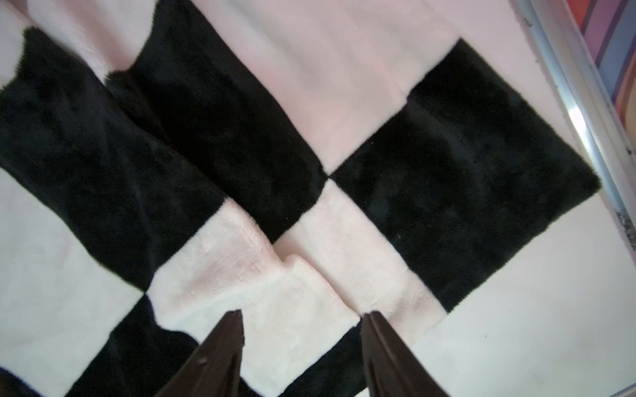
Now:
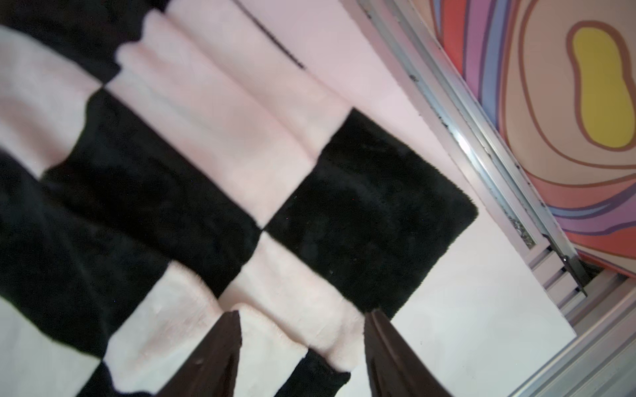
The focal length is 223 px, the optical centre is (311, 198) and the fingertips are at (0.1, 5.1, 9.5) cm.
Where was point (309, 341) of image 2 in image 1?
[362, 310]
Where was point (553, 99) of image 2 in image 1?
out of view
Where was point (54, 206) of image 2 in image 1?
[116, 113]
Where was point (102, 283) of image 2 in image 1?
[156, 207]
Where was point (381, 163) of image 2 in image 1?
[482, 113]
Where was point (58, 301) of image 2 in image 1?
[109, 224]
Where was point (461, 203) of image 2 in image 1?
[580, 172]
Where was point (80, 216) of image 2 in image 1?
[142, 128]
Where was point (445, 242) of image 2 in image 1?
[547, 218]
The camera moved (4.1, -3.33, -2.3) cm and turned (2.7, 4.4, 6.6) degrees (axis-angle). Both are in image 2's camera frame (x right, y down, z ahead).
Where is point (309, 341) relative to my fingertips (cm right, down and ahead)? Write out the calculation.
In image 1: (362, 310)
Lens distortion: small
Corrected for the turn = (362, 310) rotated by (-2.7, -4.4, -6.6) degrees = (358, 316)
Shift in x = 358 − 309 = 49 px
Pixels from centre = 358 − 311 = 47 px
Depth = (focal length × move right − pixels from centre × move ahead) / shift = (223 × 4.1 − 47 × (-2.3)) / 49 = (914.3 − (-108.1)) / 49 = 1022.4 / 49 = 20.9 cm
Right of the camera ≈ -0.2 cm
Down from the camera ≈ 12.6 cm
Offset = (right, down, depth) − fingertips = (-0.2, 12.6, 20.9) − (0.1, 5.1, 9.5) = (-0.3, 7.5, 11.4) cm
Between the fingers? no
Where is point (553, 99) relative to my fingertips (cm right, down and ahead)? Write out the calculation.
In image 1: out of view, so can't triangulate
Estimated depth ≈ 18.1 cm
Right of the camera ≈ 19.7 cm
Down from the camera ≈ -7.5 cm
Offset = (right, down, depth) − fingertips = (19.7, -7.5, 18.1) − (0.1, 5.1, 9.5) = (19.6, -12.6, 8.6) cm
Between the fingers? no
